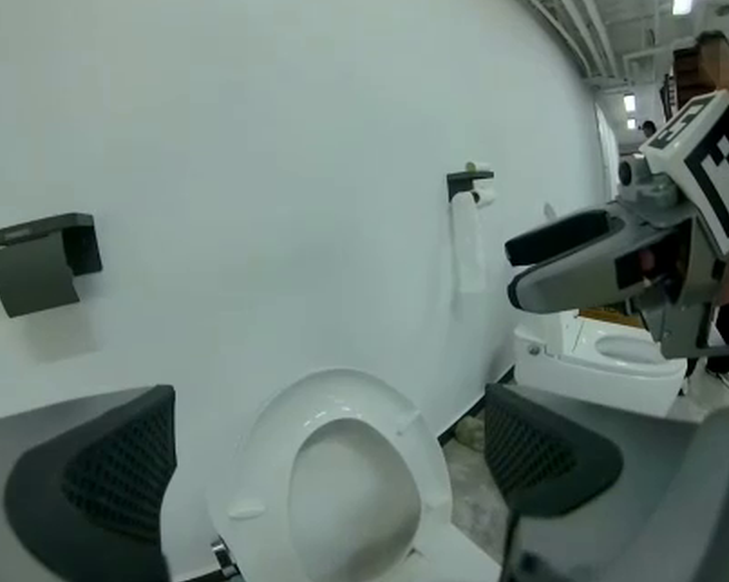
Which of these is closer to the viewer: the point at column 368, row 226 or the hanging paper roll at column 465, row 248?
the point at column 368, row 226
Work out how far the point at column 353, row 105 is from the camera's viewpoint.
60.5cm
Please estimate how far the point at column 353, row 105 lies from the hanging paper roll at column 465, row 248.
57.6cm
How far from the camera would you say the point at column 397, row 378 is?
85.5cm
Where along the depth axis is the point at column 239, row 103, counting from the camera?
44.2cm
